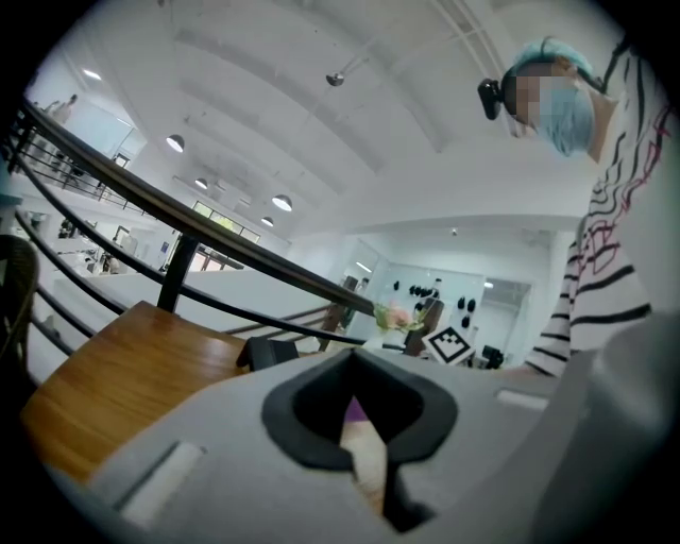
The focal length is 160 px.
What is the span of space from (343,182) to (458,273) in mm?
4293

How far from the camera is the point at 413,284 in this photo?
482.1 cm

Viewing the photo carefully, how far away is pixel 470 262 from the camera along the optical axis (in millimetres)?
3787

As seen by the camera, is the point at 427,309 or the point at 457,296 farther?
the point at 457,296

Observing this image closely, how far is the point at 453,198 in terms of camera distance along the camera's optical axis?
2.09 metres

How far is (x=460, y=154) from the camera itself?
2241 mm

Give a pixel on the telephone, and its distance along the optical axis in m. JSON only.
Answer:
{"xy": [270, 352], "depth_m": 0.431}

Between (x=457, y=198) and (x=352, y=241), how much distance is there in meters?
2.94

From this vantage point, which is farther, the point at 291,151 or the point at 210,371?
the point at 291,151

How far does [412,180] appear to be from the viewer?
2870mm

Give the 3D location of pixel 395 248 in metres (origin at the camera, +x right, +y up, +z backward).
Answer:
(1.721, 0.839, -5.457)

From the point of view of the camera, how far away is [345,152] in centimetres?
356.0

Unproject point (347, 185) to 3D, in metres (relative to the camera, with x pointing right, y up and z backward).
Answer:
(0.036, 2.614, -4.483)

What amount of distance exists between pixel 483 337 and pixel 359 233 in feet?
14.13

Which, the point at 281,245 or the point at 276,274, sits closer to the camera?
the point at 276,274

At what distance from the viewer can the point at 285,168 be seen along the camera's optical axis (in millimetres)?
4379

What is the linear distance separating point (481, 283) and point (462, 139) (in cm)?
348.9

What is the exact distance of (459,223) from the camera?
6.747 feet
